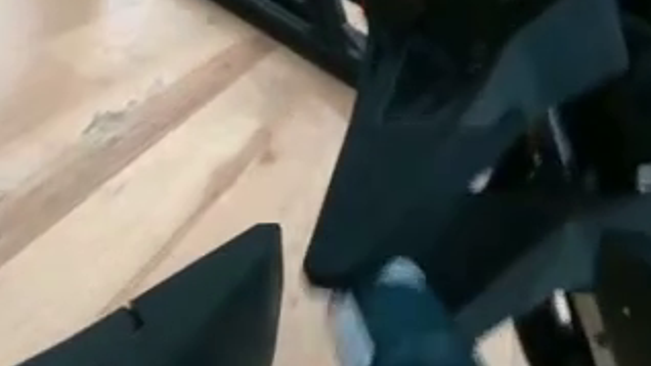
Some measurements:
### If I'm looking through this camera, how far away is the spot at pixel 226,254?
95 millimetres

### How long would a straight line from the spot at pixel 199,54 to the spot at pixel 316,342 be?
241 millimetres

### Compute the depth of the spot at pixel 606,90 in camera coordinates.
148 millimetres

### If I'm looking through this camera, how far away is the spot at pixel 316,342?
319 millimetres

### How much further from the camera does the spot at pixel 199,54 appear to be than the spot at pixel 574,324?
276 millimetres

